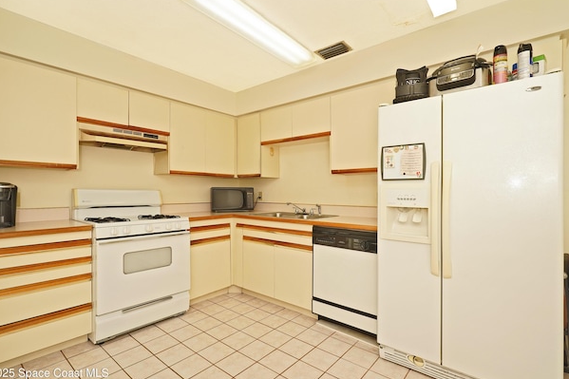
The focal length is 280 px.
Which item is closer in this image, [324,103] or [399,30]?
[399,30]

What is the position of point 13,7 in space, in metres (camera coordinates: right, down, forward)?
(-2.03, -1.37, 2.11)

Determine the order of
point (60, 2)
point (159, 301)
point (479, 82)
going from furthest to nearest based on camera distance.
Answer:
point (159, 301), point (60, 2), point (479, 82)

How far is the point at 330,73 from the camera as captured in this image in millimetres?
3002

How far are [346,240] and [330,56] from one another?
1849 millimetres

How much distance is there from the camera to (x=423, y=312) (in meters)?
1.88

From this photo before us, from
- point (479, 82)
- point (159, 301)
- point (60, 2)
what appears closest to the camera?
point (479, 82)

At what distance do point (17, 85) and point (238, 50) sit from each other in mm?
1803

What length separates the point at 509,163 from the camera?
1.59 m

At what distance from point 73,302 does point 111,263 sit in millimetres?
362

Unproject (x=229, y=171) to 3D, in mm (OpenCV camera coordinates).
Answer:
(-743, -244, 3805)

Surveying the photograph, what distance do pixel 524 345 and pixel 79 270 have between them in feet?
9.81

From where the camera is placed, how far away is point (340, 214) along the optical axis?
10.5 feet

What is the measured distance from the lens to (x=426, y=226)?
6.27 feet

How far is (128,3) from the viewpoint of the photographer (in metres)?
2.06

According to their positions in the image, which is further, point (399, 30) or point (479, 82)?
point (399, 30)

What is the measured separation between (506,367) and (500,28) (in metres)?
2.26

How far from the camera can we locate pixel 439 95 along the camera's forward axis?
1854mm

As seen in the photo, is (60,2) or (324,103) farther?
(324,103)

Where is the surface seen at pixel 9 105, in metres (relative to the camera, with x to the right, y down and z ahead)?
(-2.09, -0.64, 2.15)

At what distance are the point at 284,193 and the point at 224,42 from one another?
1924 millimetres

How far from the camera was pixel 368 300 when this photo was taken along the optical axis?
7.45 ft

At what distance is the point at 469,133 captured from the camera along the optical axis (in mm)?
1702
